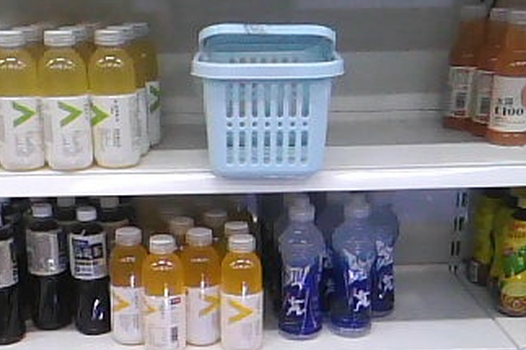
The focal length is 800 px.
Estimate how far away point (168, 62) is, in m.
1.412
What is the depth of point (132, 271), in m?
1.231
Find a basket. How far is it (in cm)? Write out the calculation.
Position in the image: (267, 101)
Endpoints: (267, 25), (267, 176)
Apparent size = 176 - 25 = 151 px
True size ≈ 19.6 cm
Distance from the camera = focal length · true size / apparent size = 800 · 19.6 / 151 = 103.8 cm
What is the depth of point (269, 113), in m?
1.050
